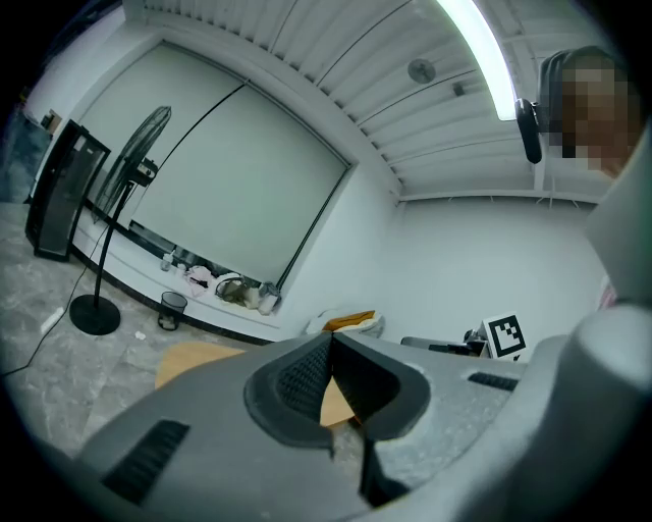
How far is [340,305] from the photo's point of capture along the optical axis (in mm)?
2012

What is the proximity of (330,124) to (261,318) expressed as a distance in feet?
7.61

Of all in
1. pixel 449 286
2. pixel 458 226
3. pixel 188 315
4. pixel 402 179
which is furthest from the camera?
pixel 402 179

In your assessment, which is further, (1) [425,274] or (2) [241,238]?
(1) [425,274]

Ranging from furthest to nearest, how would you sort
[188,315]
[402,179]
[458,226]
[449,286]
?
[402,179], [458,226], [449,286], [188,315]

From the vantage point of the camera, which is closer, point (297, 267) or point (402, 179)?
point (297, 267)

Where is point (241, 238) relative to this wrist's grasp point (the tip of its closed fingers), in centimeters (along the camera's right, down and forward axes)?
(-89.7, -27.0, 135.8)

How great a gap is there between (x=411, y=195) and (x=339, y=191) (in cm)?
119.6

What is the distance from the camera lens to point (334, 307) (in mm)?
1960

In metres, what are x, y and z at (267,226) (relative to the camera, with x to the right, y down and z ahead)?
(-0.658, -0.350, 1.596)

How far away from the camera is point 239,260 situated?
1499mm

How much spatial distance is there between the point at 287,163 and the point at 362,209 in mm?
1097

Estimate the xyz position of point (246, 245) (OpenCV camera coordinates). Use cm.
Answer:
(-86.0, -14.4, 150.5)

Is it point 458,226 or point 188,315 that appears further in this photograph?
point 458,226

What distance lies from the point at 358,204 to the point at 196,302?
82.50 inches

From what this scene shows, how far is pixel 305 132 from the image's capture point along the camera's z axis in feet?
5.20

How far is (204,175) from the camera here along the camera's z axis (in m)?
1.14

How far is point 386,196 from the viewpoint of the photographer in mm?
2229

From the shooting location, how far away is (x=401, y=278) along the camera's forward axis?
186.5 cm

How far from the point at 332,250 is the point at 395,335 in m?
1.25

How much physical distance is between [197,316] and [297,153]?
6.668 feet

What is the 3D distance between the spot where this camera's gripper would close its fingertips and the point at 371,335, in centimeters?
144.9

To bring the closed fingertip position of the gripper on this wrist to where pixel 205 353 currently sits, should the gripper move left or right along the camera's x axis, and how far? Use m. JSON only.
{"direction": "left", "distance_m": 0.561}

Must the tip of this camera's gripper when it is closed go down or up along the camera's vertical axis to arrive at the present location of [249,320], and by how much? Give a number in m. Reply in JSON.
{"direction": "down", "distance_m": 0.573}

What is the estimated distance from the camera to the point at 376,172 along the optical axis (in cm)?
200.3

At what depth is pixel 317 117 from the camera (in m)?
1.41

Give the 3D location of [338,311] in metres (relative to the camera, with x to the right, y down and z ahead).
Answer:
(0.138, 0.675, 1.913)
